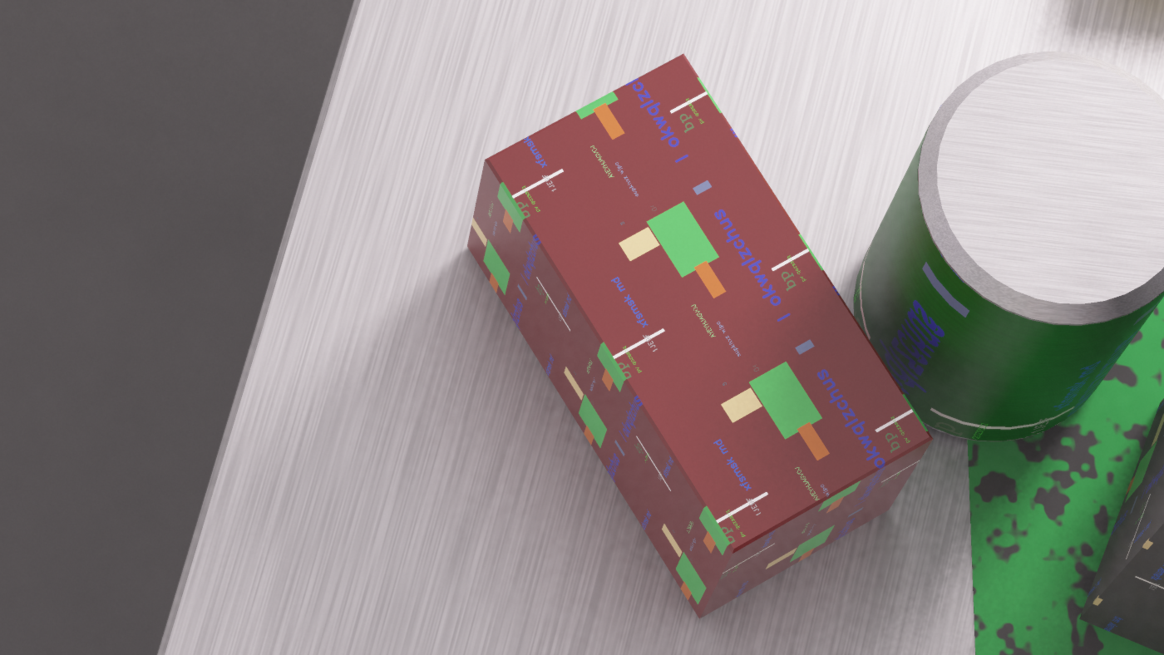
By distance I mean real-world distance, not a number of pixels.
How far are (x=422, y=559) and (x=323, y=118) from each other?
130 mm

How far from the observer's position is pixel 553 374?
3.491 ft

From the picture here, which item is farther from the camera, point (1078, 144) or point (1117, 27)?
point (1117, 27)

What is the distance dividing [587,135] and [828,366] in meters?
0.09

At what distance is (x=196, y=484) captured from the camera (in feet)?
6.08

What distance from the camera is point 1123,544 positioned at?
1.03 meters

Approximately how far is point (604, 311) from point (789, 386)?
5.1 centimetres

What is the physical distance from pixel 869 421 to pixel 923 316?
1.32 inches

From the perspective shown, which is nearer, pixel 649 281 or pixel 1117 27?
pixel 649 281

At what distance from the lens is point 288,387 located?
1063mm

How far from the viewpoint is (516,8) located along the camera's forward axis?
110.5 cm

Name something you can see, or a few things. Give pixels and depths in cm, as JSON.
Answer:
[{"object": "can", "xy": [1020, 246], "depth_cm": 97.8}]

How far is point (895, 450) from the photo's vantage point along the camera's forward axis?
100.1 cm

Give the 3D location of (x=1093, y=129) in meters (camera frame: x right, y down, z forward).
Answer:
(0.130, -0.050, 0.990)

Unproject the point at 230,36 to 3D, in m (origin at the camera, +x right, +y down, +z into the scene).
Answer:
(-0.174, -0.144, 1.929)

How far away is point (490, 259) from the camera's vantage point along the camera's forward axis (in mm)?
1063

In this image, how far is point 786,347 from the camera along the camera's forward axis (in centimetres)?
100.7
